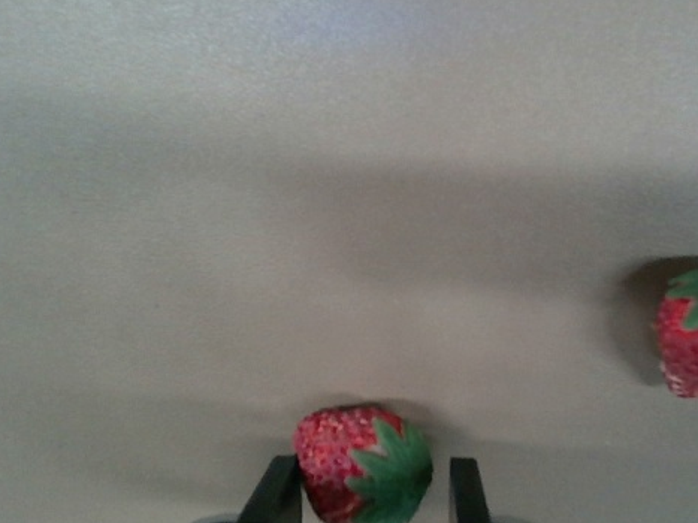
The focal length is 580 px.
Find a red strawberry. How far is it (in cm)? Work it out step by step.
Pixel: (362, 456)
Opposite edges: (301, 469), (431, 469)
Size in pixels = 431 - 301 = 130 px
True size ≈ 3.4 cm
Depth = focal length · true size / size in pixels = 580 · 3.4 / 130 = 15.2 cm
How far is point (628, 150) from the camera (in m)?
0.14
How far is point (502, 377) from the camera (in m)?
0.16
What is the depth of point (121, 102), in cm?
14.0
